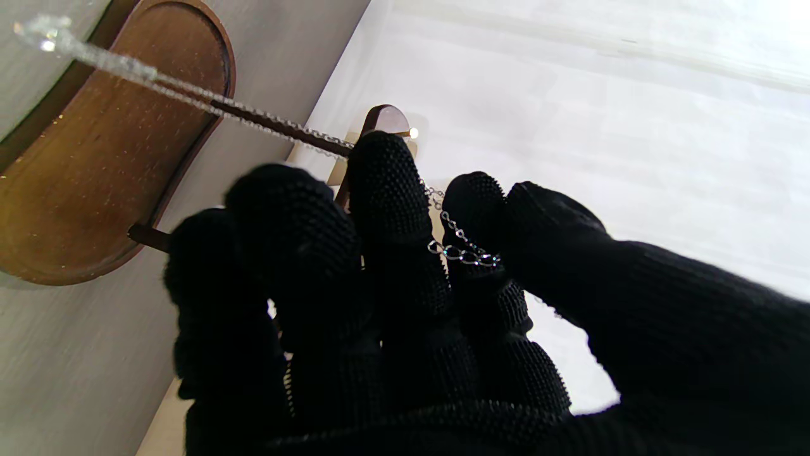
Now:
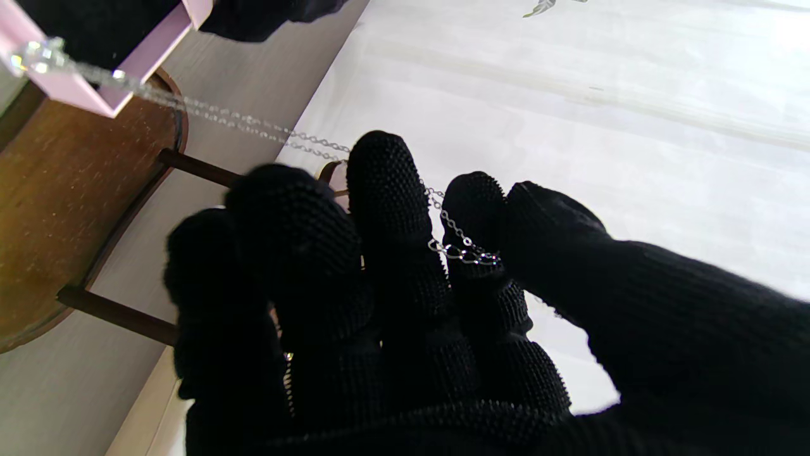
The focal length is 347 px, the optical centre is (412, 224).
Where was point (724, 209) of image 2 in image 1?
[760, 161]
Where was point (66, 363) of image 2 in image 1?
[134, 301]
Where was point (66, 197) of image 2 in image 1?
[135, 136]
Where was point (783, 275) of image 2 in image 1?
out of view
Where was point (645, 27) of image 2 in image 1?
out of view
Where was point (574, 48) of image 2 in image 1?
[606, 0]
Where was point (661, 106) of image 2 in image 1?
[697, 58]
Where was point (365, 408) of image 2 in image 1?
on the gripper
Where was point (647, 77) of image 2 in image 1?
[682, 29]
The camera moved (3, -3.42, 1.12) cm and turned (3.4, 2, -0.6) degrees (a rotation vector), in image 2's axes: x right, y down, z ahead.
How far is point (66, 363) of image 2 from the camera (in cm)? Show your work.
Match in image 1: (134, 301)
Lens distortion: too large to triangulate
Depth ≈ 30.0 cm
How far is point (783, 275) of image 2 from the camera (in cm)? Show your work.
Match in image 1: out of view, so can't triangulate
Depth ≈ 47.3 cm
